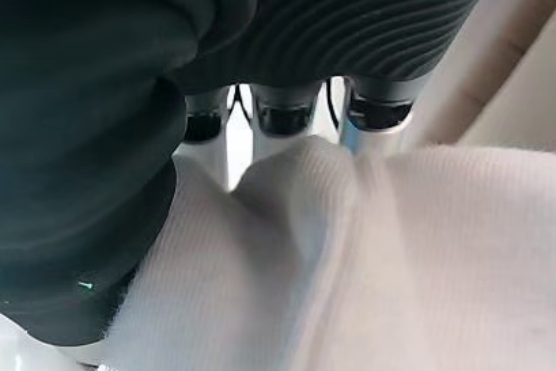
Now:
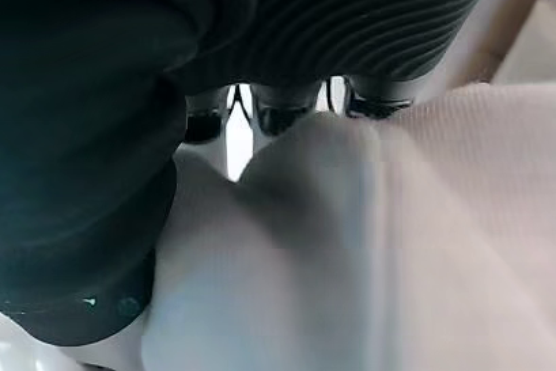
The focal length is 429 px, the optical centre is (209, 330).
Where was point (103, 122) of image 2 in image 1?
on the gripper
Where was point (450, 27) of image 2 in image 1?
on the gripper
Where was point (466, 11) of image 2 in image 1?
on the gripper
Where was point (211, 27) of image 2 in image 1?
on the gripper
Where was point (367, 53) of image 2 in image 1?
on the gripper
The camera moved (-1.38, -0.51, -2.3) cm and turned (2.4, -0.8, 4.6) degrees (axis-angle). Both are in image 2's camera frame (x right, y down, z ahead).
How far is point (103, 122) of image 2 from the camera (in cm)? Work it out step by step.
In image 1: it moves with the camera, so can't triangulate
Estimated depth ~ 5.5 cm
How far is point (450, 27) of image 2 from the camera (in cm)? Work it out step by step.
In image 1: it moves with the camera, so can't triangulate
Estimated depth ~ 7.8 cm
